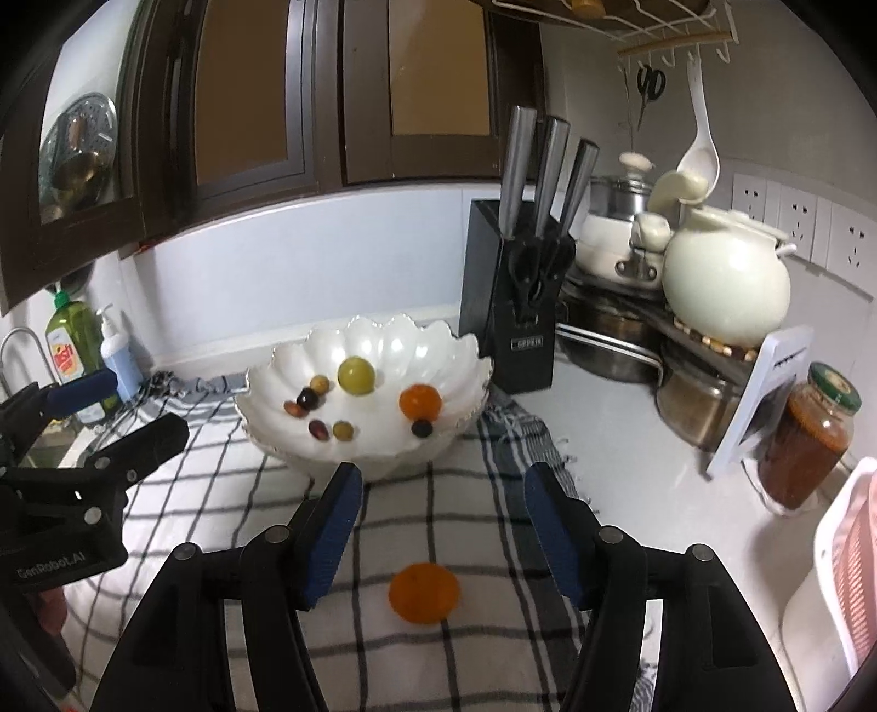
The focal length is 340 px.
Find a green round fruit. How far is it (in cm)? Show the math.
Location: (357, 375)
Opposite edges: (356, 356), (356, 395)
Apparent size = 395 - 356 = 39 px
True size: about 4.8 cm
Distance from the camera = focal length * true size / apparent size = 340 * 4.8 / 39 = 41.8 cm
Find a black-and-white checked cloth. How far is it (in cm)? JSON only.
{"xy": [472, 658], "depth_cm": 16.5}
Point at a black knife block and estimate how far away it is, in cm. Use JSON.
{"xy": [507, 307], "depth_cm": 37.3}
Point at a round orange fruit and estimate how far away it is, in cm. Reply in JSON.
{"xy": [423, 595], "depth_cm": 18.0}
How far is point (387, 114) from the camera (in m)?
0.41
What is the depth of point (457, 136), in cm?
45.9
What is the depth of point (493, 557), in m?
0.23
